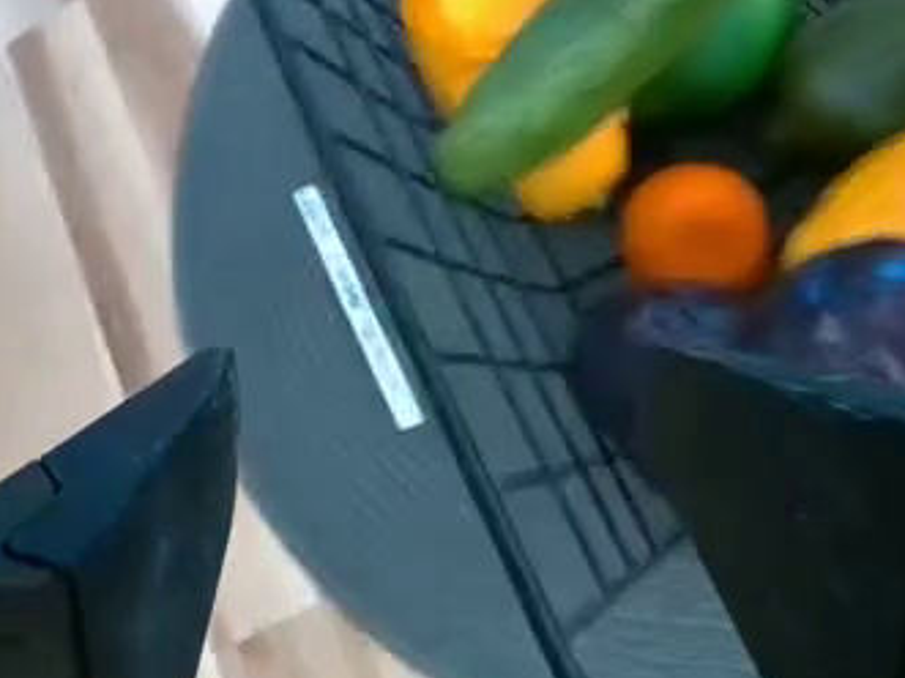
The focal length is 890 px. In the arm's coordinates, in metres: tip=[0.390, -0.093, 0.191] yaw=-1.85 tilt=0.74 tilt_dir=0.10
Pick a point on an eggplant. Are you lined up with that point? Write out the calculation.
Eggplant: pixel (898, 313)
Spot straight below the gripper: (596, 470)
Error right in the picture ≈ 0.070 m
Error up in the picture ≈ 0.023 m
Picture right, in the arm's axes = (cos(yaw), sin(yaw)) = (cos(-1.85), sin(-1.85)) = (-0.276, -0.961)
Picture up, in the arm's axes = (-sin(yaw), cos(yaw)) = (0.961, -0.276)
Move = error right × picture right + error up × picture up = 0.070 × (-0.276, -0.961) + 0.023 × (0.961, -0.276) = (0.003, -0.074) m
New position = tip + move = (0.390, -0.093) + (0.003, -0.074) = (0.393, -0.167) m
Length of the move = √(0.003² + (-0.074)²) = 0.074 m
Lined up (within 0.02 m)? 0.074 ≥ 0.02, so no
